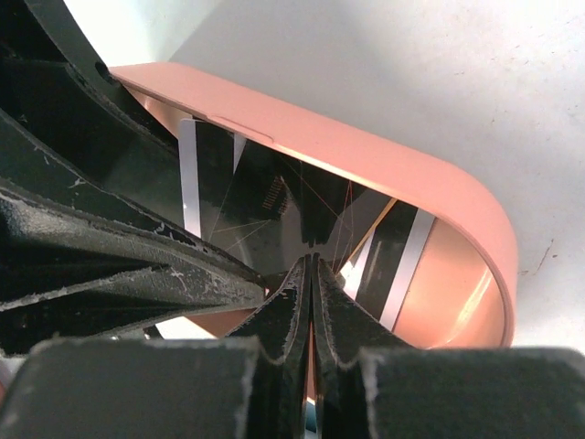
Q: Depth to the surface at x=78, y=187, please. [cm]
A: About 10.4 centimeters.
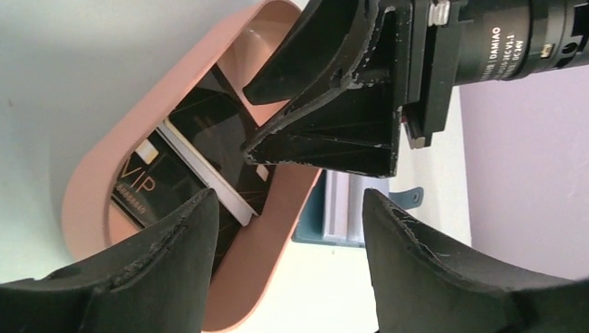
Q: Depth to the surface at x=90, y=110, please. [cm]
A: About 17.5 centimeters.
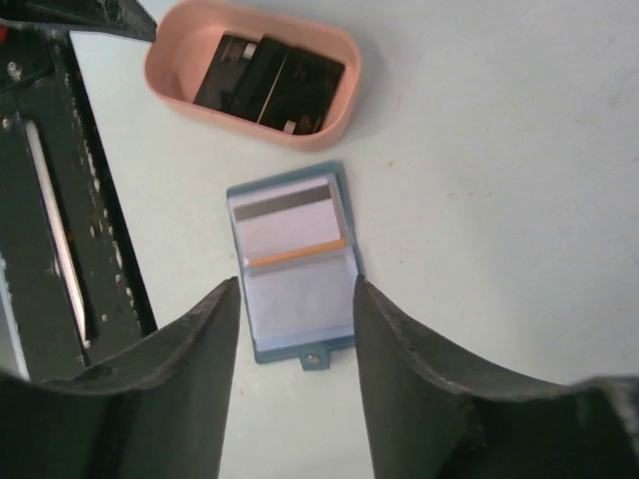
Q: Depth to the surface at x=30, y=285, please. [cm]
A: About 39.7 centimeters.
